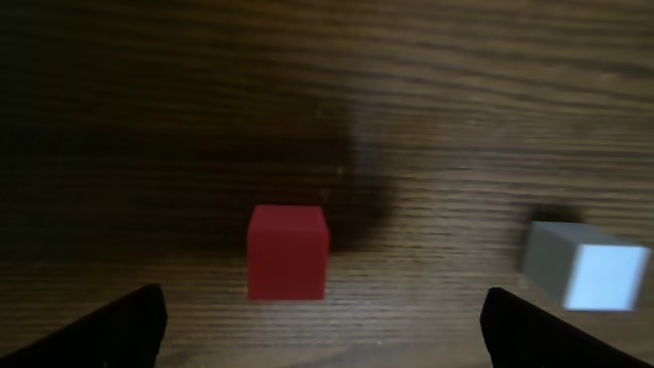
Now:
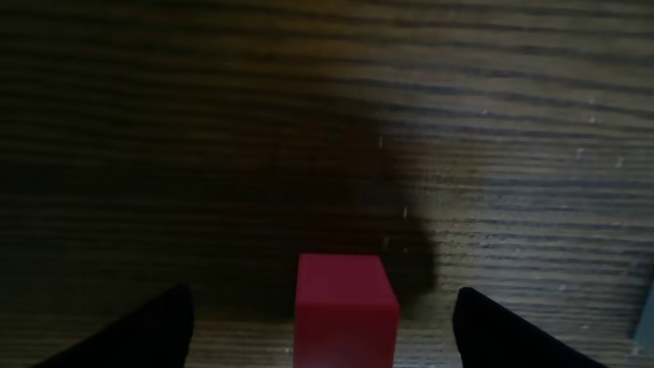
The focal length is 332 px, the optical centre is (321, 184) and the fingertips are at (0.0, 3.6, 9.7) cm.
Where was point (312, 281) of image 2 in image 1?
[263, 220]
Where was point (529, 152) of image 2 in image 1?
[432, 124]
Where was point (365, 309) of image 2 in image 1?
[302, 232]
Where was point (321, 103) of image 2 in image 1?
[270, 82]
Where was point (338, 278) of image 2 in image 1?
[285, 216]
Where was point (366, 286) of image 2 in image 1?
[305, 222]
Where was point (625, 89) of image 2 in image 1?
[499, 77]
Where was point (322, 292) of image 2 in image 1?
[270, 225]
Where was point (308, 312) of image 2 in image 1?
[257, 237]
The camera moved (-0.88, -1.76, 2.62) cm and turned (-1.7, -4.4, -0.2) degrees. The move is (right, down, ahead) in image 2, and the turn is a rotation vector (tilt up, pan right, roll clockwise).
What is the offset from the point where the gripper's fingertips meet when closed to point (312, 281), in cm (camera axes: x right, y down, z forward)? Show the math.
Match in image 1: (263, 220)
Lens distortion: small
Without the rotation = (263, 220) rotated by (1.7, 4.4, 0.2) degrees = (289, 210)
Parallax in y = 210 - 281 = -71 px
Pixels from centre = 210 - 184 = 26 px
Depth = (focal length * move down - pixels from centre * move ahead) / parallax = (332 * (-1.76) - 26 * 2.62) / (-71) = (-584.32 - 68.12) / (-71) = -652.44 / (-71) = 9.2 cm
Right of the camera = (x - centre x) * depth / focal length = (312 - 321) * 9.2 / 332 = -0.2 cm
Down from the camera = (y - centre y) * depth / focal length = (281 - 184) * 9.2 / 332 = 2.7 cm
From the fingertips = (right, down, depth) - fingertips = (-0.2, 2.7, 9.2) - (0.0, 3.6, 9.7) = (-0.2, -0.9, -0.5) cm
Between the fingers? maybe
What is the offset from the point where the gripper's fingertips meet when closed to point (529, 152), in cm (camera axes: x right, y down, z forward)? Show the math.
Match in image 1: (432, 124)
Lens distortion: small
Without the rotation = (432, 124) rotated by (1.7, 4.4, 0.2) degrees = (462, 112)
Parallax in x = 462 - 529 = -67 px
Pixels from centre = 462 - 321 = 141 px
Depth = (focal length * move right - pixels from centre * move ahead) / parallax = (332 * (-0.88) - 141 * 2.62) / (-67) = (-292.16 - 369.42) / (-67) = -661.58 / (-67) = 9.9 cm
Right of the camera = (x - centre x) * depth / focal length = (529 - 321) * 9.9 / 332 = 6.2 cm
Down from the camera = (y - centre y) * depth / focal length = (152 - 184) * 9.9 / 332 = -1.0 cm
From the fingertips = (right, down, depth) - fingertips = (6.2, -1.0, 9.9) - (0.0, 3.6, 9.7) = (6.2, -4.6, 0.2) cm
Between the fingers? no
